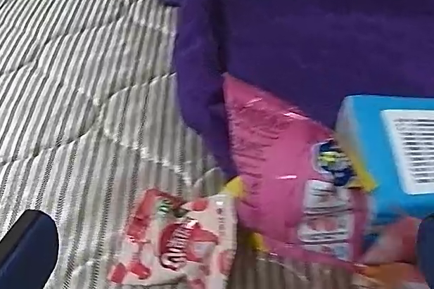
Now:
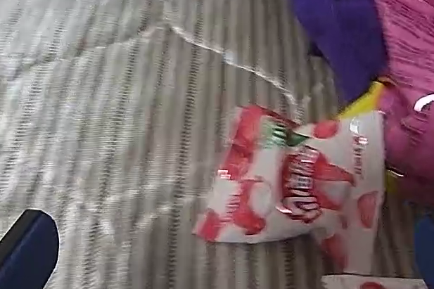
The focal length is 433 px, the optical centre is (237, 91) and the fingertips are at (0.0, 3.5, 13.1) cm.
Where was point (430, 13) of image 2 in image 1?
[270, 112]
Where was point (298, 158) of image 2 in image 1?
[181, 226]
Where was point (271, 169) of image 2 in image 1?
[155, 235]
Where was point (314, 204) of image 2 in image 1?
[182, 258]
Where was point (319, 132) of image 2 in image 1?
[196, 207]
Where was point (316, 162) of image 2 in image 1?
[193, 228]
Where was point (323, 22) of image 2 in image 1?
[200, 124]
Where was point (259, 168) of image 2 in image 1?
[149, 234]
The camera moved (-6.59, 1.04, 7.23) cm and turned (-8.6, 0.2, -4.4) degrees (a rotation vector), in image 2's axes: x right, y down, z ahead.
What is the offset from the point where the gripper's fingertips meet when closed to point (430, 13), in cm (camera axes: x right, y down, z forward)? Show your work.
In image 1: (270, 112)
Lens distortion: too large to triangulate
Depth: about 16.9 cm
Right of the camera: about 8.2 cm
Down from the camera: about -3.3 cm
From the fingertips = (right, down, depth) - fingertips = (8.2, -3.3, 16.9) - (0.0, 3.5, 13.1) = (8.2, -6.8, 3.8) cm
Between the fingers? no
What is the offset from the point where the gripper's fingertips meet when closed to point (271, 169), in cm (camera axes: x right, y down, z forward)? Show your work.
In image 1: (155, 235)
Lens distortion: small
Corrected for the turn = (155, 235) rotated by (8.6, -0.2, 4.4) degrees = (148, 159)
Disparity in x = 148 - 271 = -123 px
Pixels from centre = 148 - 237 = -89 px
Depth = (focal length * move right - pixels from centre * move ahead) / disparity = (433 * (-6.59) - (-89) * 7.23) / (-123) = (-2853.47 - (-643.47)) / (-123) = -2210 / (-123) = 18.0 cm
Right of the camera = (x - centre x) * depth / focal length = (271 - 237) * 18.0 / 433 = 1.4 cm
Down from the camera = (y - centre y) * depth / focal length = (169 - 91) * 18.0 / 433 = 3.2 cm
From the fingertips = (right, down, depth) - fingertips = (1.4, 3.2, 18.0) - (0.0, 3.5, 13.1) = (1.4, -0.3, 4.9) cm
Between the fingers? no
